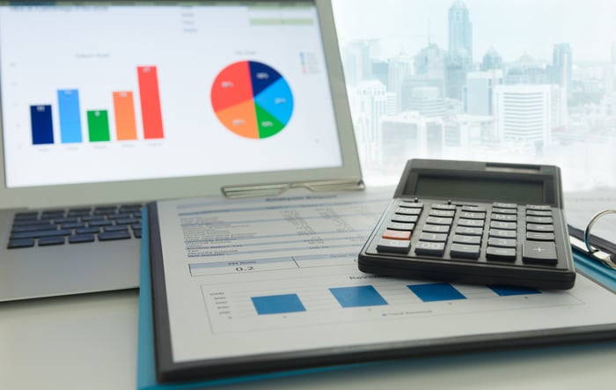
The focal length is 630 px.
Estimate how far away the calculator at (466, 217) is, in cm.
48.1
